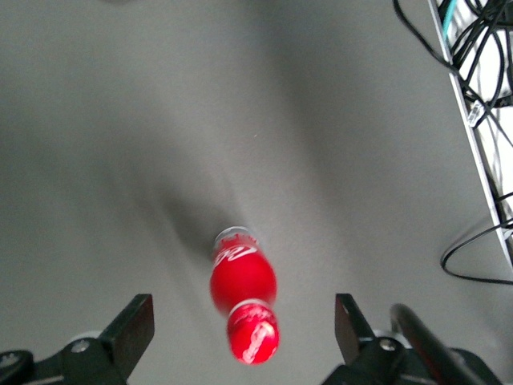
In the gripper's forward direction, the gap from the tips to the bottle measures 1.6 inches.
